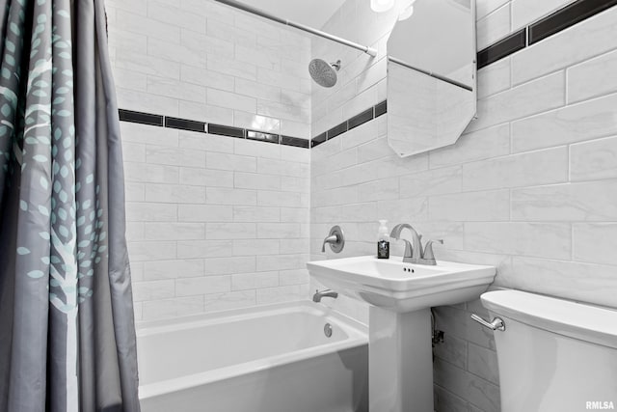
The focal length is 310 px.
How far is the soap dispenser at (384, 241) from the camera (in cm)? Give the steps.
Edge pixels: (383, 219), (383, 258)
Real size ≈ 19.3 cm
Size in the image = 258 - 219 = 39 px
Distance = focal length * real size / size in the image = 310 * 19.3 / 39 = 153.4 cm
